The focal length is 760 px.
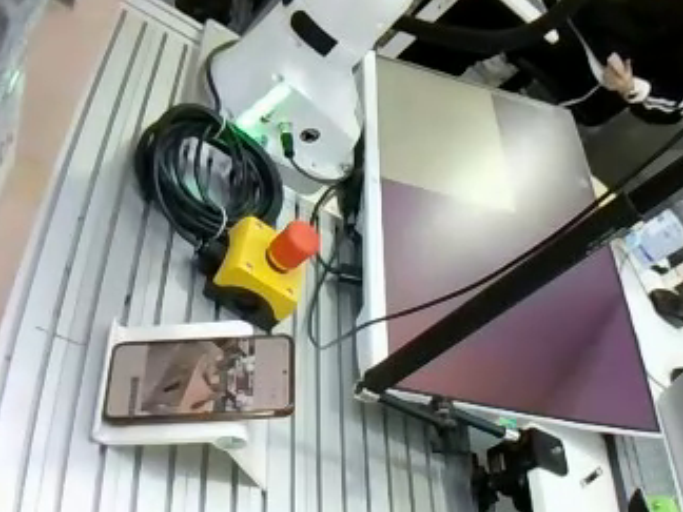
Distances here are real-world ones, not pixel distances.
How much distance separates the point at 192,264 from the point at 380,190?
284 millimetres

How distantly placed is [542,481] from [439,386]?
5.72 inches

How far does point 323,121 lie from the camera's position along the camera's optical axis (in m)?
0.863

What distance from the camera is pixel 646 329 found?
3.682 ft

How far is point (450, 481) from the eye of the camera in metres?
0.787

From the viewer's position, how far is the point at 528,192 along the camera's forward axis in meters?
1.013

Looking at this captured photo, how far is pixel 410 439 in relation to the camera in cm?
78.1

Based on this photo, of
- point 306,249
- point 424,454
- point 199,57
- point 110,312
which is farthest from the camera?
point 199,57

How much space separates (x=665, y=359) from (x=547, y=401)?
45.8cm

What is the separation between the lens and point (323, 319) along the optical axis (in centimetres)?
80.0

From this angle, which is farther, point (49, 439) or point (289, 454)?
point (289, 454)

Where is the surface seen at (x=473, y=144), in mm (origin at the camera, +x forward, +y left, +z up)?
(1033, -179, 155)

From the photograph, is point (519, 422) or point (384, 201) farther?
point (384, 201)

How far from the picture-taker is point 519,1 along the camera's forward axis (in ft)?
6.160

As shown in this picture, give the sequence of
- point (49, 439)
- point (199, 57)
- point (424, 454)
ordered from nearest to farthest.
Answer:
point (49, 439) → point (424, 454) → point (199, 57)

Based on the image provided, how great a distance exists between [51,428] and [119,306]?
5.35 inches

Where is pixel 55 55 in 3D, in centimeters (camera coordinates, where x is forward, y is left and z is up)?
(55.0, 22.0, 15.7)

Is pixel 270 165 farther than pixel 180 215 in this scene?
Yes

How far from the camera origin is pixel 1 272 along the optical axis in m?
0.418

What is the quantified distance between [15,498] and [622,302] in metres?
0.740

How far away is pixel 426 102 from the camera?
3.471 ft

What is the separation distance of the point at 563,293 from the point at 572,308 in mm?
20

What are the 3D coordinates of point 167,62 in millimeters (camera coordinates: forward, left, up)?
(858, 202, 227)
